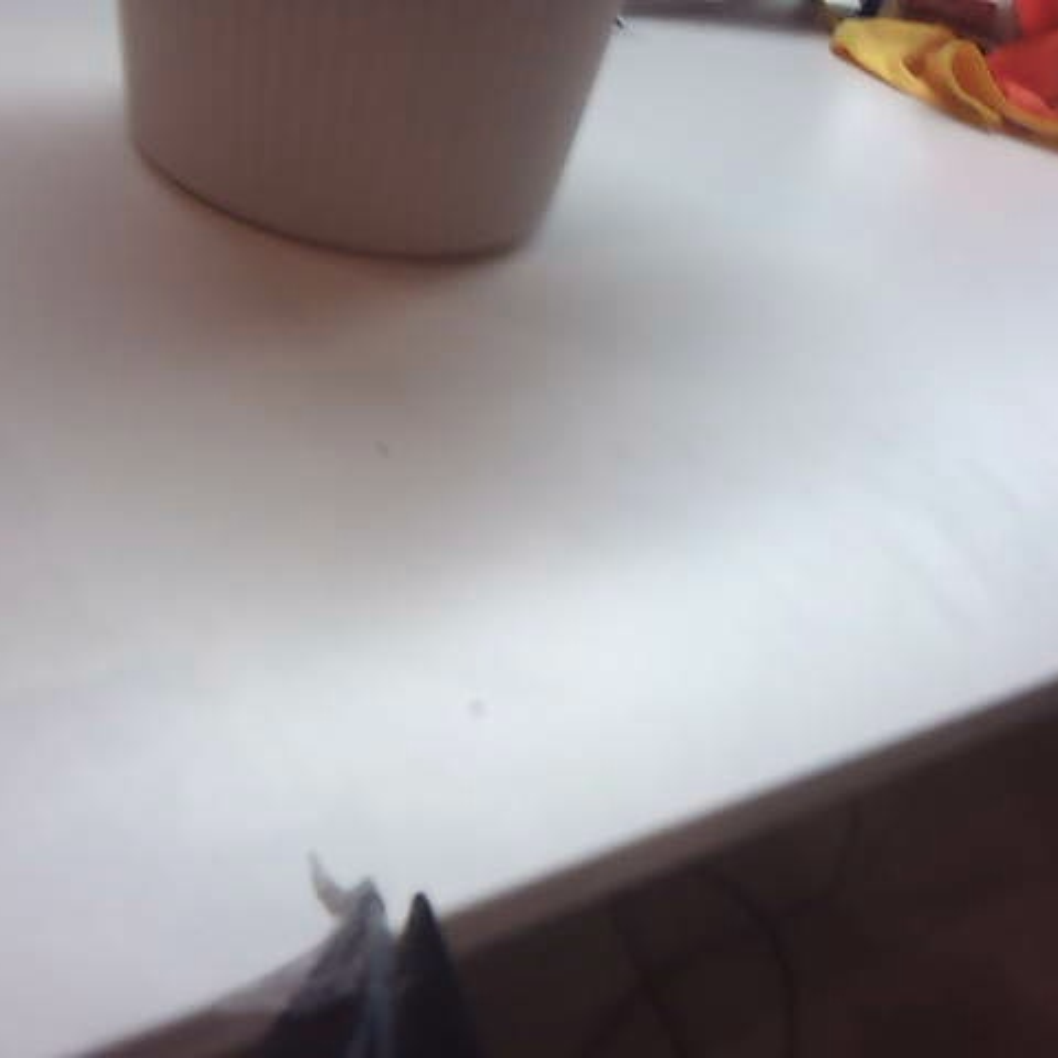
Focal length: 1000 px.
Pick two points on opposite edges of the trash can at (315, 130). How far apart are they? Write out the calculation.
Actual size ~ 18.1 cm
Opposite edges: (128, 130), (576, 130)
Size in pixels = 576 - 128 = 448 px
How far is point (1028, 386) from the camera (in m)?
0.46
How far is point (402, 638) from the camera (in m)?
0.26
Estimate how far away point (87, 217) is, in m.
0.38
